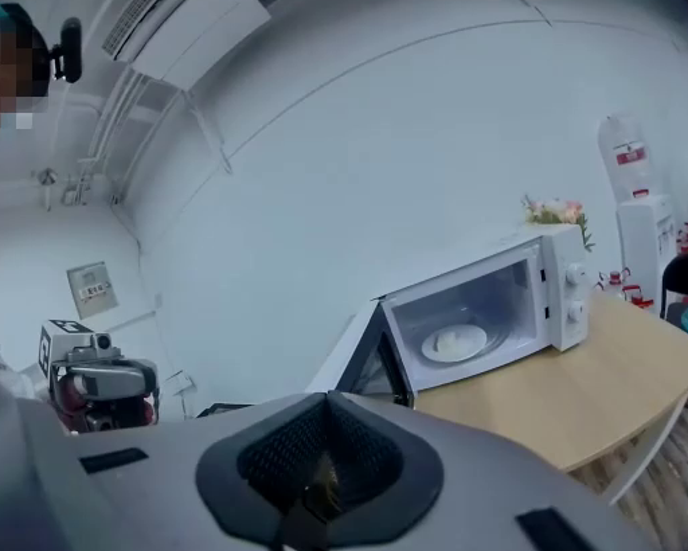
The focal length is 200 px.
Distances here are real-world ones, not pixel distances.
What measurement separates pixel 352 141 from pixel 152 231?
2.250 meters

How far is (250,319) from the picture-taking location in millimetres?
1472

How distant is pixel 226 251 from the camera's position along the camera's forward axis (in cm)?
141.8

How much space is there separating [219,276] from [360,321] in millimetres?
1576

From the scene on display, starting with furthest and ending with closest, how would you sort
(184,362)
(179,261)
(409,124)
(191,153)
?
(184,362) → (179,261) → (191,153) → (409,124)

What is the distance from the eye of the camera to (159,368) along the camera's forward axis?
172.2cm

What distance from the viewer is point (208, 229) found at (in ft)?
4.682

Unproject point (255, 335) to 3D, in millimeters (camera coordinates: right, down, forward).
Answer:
(-703, 475, 1492)

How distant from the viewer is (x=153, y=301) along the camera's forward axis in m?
1.882

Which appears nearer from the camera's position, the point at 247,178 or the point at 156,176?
the point at 247,178

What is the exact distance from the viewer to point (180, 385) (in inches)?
72.10

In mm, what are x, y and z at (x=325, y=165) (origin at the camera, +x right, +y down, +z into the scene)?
(-99, -639, 1113)

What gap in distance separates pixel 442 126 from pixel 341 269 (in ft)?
3.201

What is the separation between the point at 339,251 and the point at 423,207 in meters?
0.529

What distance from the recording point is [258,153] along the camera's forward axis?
119.9 centimetres

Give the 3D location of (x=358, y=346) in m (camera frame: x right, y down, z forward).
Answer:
(0.017, 0.081, 0.226)

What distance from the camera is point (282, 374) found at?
1.501 metres

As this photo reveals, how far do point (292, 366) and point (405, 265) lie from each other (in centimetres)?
111.6

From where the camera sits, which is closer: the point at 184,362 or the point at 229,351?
the point at 229,351

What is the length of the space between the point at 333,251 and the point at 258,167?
2.546ft

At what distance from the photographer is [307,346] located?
1.384 metres

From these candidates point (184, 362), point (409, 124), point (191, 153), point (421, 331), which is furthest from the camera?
point (184, 362)

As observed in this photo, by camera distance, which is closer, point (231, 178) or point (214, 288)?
point (231, 178)
